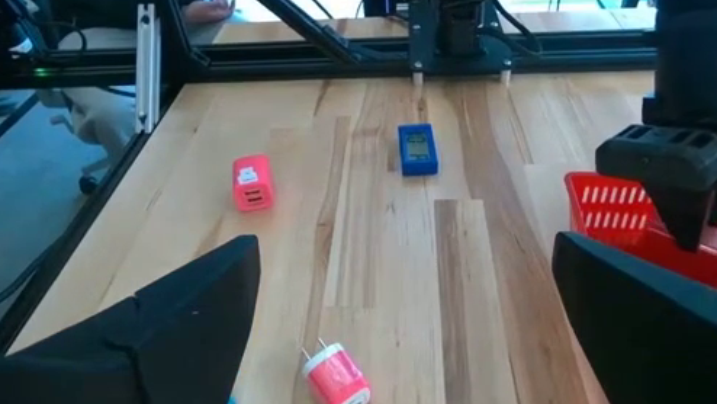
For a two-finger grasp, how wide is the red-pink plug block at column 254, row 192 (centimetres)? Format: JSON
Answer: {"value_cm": 3.5}
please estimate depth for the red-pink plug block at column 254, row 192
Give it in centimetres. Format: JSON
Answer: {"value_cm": 42.6}
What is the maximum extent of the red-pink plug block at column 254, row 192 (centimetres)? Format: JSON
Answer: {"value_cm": 5.2}
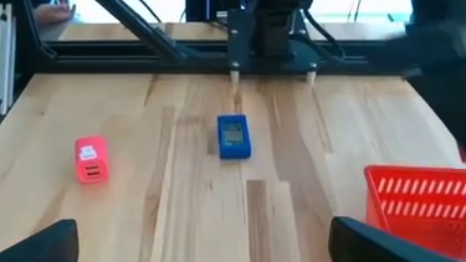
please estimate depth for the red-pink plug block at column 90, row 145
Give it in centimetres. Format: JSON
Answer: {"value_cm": 43.8}
